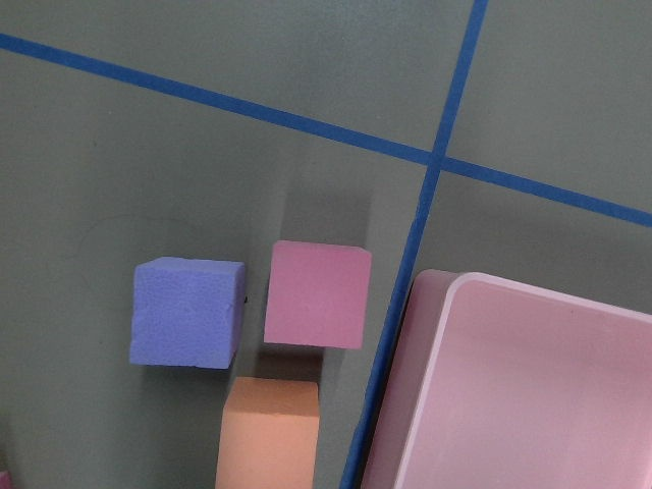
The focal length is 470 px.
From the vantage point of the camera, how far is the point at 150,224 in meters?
0.332

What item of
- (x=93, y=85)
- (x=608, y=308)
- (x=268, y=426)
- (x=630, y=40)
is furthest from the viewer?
(x=630, y=40)

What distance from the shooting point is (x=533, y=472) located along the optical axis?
354 millimetres

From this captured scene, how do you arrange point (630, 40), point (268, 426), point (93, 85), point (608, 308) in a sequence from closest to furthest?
point (608, 308), point (268, 426), point (93, 85), point (630, 40)

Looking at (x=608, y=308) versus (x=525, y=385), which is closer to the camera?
(x=608, y=308)

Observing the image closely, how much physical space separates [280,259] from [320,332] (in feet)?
0.165

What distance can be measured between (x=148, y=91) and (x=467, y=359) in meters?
0.297

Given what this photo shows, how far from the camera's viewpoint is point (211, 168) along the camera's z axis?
0.332 meters

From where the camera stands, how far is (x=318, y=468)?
350 mm

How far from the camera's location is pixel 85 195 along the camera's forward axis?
0.328m

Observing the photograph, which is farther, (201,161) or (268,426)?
(201,161)

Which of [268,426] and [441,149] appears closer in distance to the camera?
[268,426]

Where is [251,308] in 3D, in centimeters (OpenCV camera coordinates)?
(-5.3, 4.6, 34.0)

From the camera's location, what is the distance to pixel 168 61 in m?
0.326

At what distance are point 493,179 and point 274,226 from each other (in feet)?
0.535

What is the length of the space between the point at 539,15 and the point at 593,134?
95mm

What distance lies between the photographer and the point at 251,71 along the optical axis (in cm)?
33.0

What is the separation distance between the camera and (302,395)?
0.319m

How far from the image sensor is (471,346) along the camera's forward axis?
1.135ft

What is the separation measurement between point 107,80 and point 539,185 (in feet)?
1.037

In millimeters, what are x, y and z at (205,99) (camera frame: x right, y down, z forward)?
(-83, -101, 328)

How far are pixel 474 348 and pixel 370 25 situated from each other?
0.244 meters

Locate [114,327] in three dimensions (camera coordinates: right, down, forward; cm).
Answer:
(-14.9, 5.9, 33.5)
